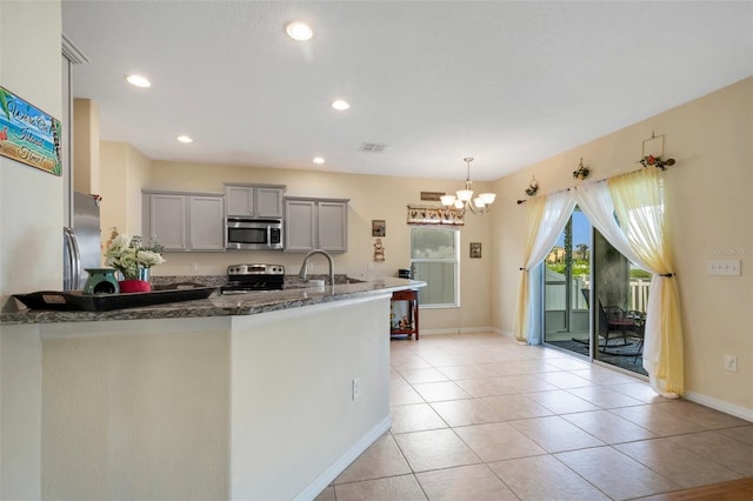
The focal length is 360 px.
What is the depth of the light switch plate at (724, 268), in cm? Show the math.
Edges: (706, 267), (741, 267)
Physical size ~ 29.5 cm
Size in the image = 741 - 706 = 35 px
Distance = focal length * physical size / size in the image = 360 * 29.5 / 35 = 303.4 cm
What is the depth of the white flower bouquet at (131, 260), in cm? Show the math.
Edges: (106, 259), (164, 259)
Physical size ~ 25.2 cm
Size in the image = 164 - 106 = 58 px
Distance = focal length * physical size / size in the image = 360 * 25.2 / 58 = 156.4 cm
